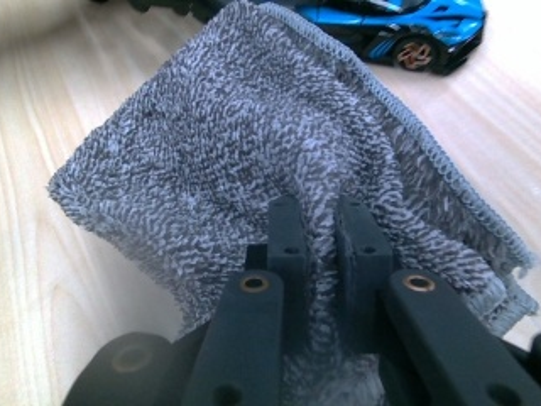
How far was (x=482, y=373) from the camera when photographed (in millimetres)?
47

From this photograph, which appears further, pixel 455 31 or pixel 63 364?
pixel 455 31

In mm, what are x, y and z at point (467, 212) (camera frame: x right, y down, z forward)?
(60, 3, 110)

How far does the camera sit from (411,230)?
98mm

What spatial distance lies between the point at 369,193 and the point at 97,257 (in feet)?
0.452

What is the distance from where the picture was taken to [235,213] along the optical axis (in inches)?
4.33

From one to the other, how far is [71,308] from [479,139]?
20.9 cm

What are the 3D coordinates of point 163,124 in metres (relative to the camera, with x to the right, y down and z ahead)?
(-0.037, -0.027, 0.127)

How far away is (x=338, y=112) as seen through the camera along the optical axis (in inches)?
4.75

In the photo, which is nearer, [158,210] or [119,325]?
[158,210]

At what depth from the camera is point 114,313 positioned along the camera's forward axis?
0.543ft

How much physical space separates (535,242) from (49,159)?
0.248 m

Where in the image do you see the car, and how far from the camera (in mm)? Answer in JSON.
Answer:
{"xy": [396, 21], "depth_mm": 188}

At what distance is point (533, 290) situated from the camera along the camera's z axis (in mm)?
144

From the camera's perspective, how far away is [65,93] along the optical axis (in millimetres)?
234

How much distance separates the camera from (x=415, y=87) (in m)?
0.196

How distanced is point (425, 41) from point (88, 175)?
0.170 metres

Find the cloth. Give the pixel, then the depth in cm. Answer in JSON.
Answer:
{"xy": [229, 159], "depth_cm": 11.7}
